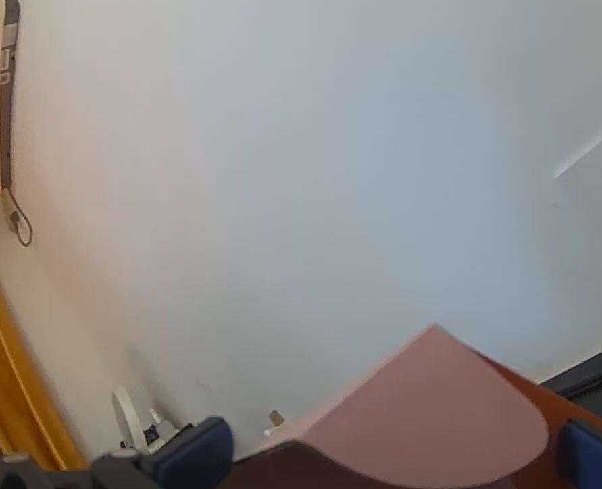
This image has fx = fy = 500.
measured depth of the surface at (385, 175)	524 mm
measured depth of the surface at (469, 325)	514 mm
measured depth of the surface at (540, 8)	347 mm
measured depth of the surface at (88, 144)	1012 mm
